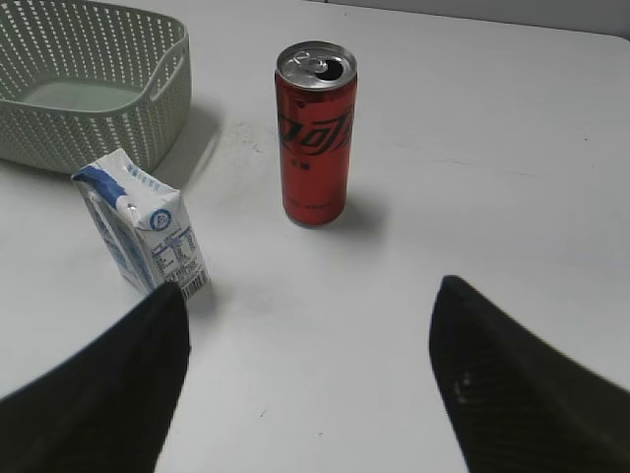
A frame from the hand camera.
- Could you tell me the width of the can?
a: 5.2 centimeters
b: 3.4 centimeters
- a
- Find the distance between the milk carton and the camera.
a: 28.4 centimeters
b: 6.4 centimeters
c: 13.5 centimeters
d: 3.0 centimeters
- a
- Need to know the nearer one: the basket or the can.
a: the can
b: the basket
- a
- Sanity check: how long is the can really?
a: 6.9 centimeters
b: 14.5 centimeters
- b
